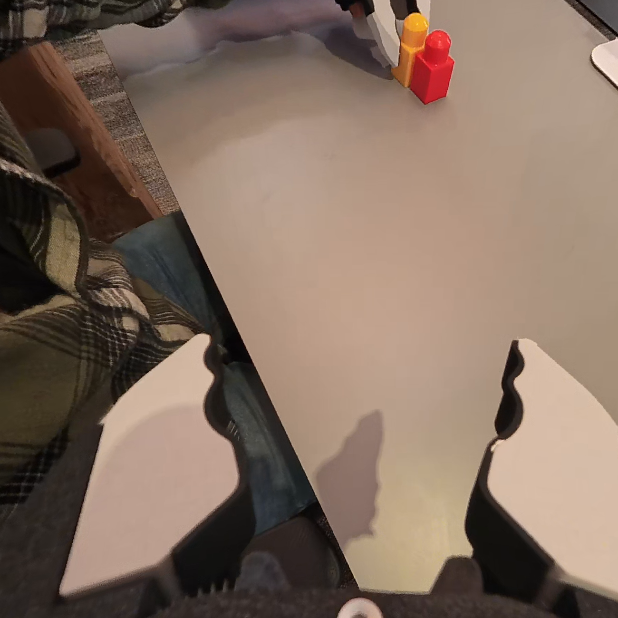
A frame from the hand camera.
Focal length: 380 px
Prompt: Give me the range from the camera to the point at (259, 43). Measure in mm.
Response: Looks like 534 millimetres.

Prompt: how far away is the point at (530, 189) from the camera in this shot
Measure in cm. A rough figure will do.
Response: 39 centimetres.

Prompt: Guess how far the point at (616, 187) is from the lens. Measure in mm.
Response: Roughly 387 millimetres.

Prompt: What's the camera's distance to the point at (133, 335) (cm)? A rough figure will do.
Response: About 35 centimetres from the camera.

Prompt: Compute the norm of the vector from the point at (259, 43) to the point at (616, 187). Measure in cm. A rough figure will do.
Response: I'd say 45 centimetres.

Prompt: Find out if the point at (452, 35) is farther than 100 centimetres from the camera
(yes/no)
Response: No

